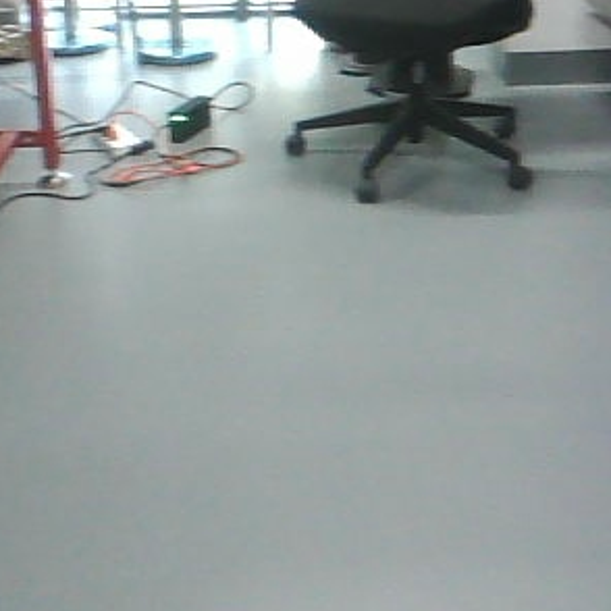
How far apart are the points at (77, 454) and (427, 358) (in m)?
0.647
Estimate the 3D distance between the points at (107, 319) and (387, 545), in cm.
84.3
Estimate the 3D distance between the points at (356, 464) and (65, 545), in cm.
45.0
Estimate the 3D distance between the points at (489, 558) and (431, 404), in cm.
38.2
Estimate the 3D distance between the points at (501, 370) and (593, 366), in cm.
16.6
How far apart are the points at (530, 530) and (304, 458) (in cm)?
36.3
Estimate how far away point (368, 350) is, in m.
1.875
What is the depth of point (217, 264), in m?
2.275
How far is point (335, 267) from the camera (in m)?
2.296
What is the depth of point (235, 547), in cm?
142.8
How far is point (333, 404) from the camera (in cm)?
174.5
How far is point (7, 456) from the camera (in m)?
1.621
